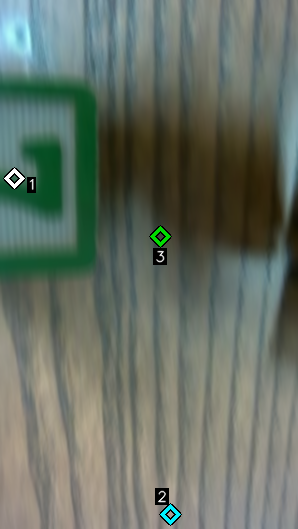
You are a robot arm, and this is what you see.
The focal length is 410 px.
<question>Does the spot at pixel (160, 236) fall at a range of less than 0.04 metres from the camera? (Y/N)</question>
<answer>N.</answer>
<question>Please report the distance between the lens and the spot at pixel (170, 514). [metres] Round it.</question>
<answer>~0.12 metres.</answer>
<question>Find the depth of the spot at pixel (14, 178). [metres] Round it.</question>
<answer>~0.06 metres.</answer>
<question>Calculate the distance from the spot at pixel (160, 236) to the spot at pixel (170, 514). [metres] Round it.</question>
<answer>~0.08 metres.</answer>
